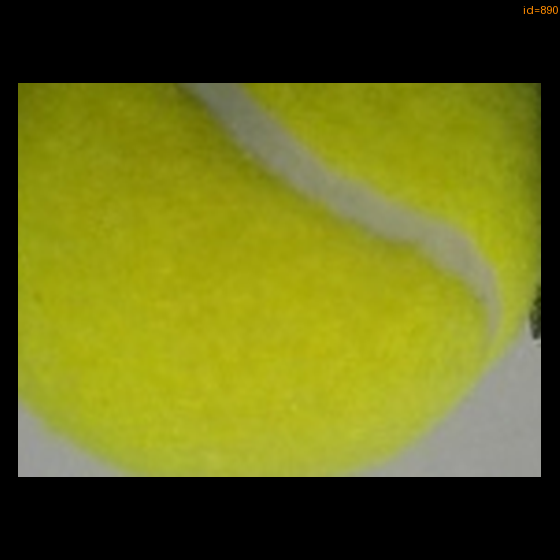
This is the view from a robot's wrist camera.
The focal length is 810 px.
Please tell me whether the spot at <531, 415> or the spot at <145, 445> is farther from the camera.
the spot at <531, 415>
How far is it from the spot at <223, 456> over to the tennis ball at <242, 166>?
1.2 inches
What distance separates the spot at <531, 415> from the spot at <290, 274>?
4.0 inches
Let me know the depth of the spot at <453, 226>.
3.0 inches
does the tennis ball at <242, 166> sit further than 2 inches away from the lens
yes
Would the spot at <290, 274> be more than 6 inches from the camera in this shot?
no
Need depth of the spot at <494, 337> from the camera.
3.4 inches
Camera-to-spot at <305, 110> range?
2.8 inches
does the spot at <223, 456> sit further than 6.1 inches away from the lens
no
